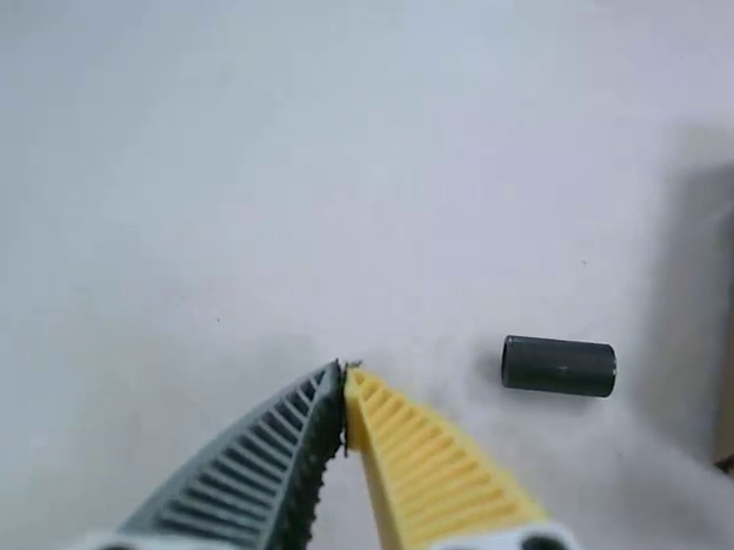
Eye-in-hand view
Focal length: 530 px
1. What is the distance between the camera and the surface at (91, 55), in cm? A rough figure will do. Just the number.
31
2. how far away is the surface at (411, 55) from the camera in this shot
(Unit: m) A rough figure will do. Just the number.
0.28
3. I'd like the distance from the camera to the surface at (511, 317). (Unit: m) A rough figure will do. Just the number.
0.19
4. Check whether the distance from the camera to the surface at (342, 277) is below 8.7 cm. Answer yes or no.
No.
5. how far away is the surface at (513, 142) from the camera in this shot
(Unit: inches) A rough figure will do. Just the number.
9
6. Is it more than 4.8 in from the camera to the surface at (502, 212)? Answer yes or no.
Yes.
